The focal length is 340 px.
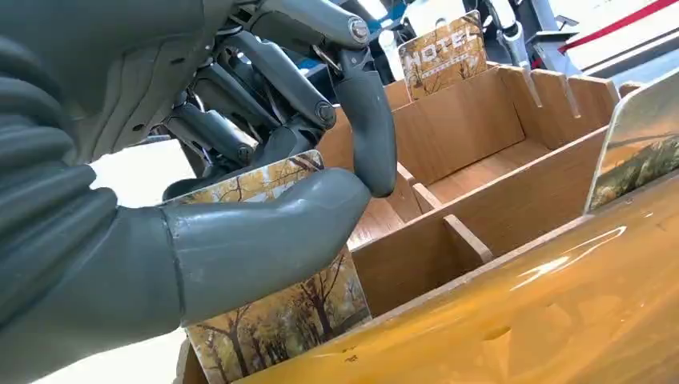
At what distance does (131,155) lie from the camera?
19.22 inches

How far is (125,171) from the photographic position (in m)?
0.47

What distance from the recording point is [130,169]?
47.9 centimetres
